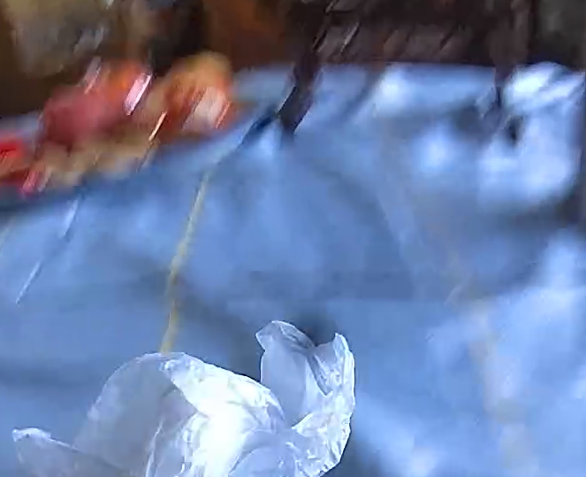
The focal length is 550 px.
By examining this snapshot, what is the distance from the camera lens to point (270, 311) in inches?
10.10

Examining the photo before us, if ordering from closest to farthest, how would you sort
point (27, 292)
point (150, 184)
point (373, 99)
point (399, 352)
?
1. point (399, 352)
2. point (27, 292)
3. point (150, 184)
4. point (373, 99)

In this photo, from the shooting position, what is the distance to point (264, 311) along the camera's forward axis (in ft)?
0.837

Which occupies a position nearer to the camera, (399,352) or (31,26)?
(399,352)

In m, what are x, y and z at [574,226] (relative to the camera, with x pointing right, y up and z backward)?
(0.178, 0.019, -0.313)

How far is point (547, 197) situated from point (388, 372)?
21.1 centimetres

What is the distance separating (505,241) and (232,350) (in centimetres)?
17.2

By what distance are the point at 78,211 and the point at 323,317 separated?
0.756 feet

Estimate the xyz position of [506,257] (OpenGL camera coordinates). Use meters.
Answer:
(0.118, -0.004, -0.287)

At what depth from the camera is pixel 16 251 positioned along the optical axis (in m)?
0.350

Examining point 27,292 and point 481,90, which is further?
point 481,90

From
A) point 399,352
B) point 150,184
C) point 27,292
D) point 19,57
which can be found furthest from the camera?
point 19,57

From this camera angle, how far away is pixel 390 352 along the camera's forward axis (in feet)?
0.740

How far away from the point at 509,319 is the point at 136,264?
8.06 inches

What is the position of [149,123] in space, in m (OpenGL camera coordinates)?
(-0.119, 0.105, -0.463)

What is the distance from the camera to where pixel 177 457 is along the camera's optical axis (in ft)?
0.379

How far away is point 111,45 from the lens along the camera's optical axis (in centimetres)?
261.0

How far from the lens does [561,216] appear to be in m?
0.326

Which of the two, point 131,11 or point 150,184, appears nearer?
point 150,184

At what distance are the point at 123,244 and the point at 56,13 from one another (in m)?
2.562

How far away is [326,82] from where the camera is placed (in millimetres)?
610

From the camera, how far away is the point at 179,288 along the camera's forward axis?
0.282 metres

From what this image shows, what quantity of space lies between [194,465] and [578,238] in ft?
0.915
